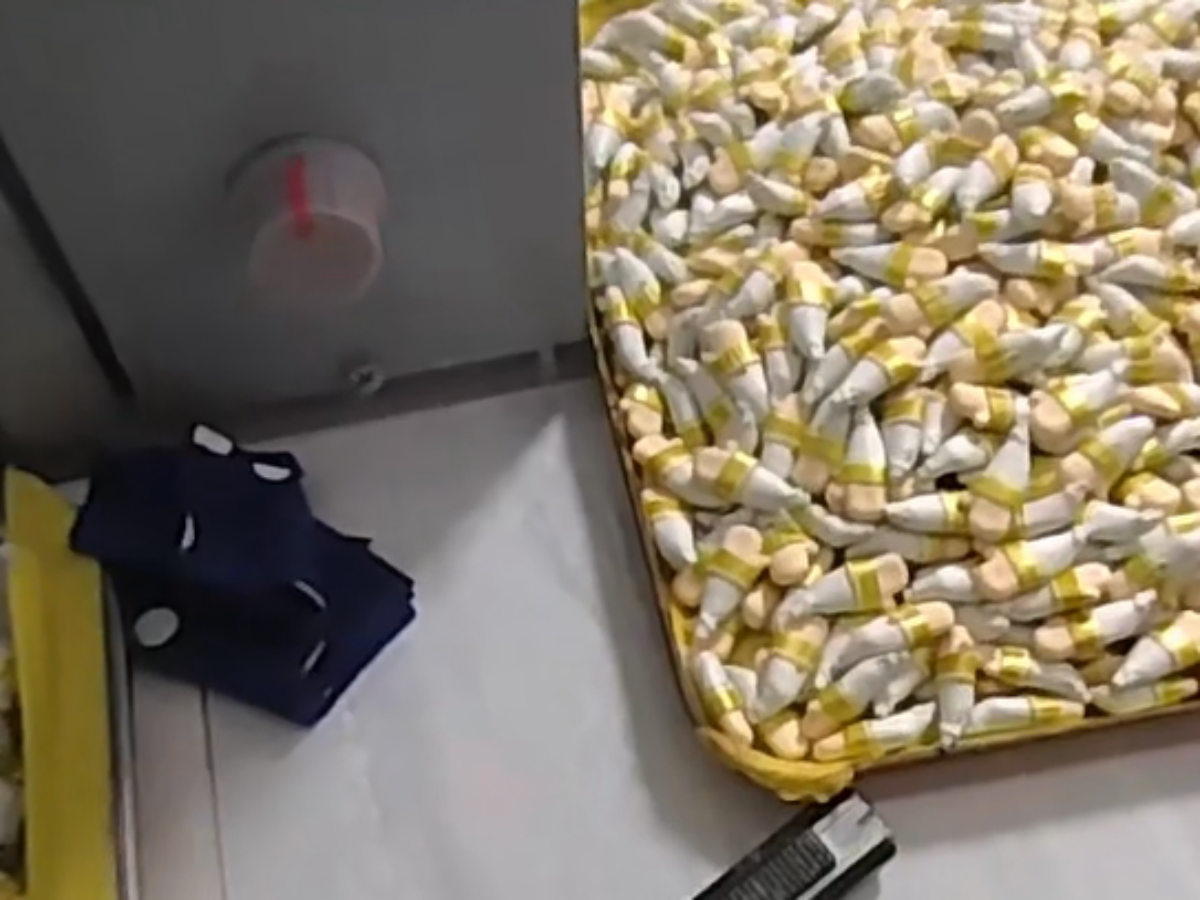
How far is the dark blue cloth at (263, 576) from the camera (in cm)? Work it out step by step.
Endpoints: (105, 457), (336, 704)
Real span ≈ 6.2 cm
Span in the image = √((336 − 105)² + (704 − 457)²) = 338 px
Focal length ≈ 1320 px
Depth = focal length × real span ÷ span in the image = 1320 × 6.2 ÷ 338 = 24.2 cm
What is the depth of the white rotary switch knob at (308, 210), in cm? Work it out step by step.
Endpoints: (308, 136), (308, 306)
Real span ≈ 2.7 cm
Span in the image = 306 − 136 = 170 px
Depth = focal length × real span ÷ span in the image = 1320 × 2.7 ÷ 170 = 21.0 cm
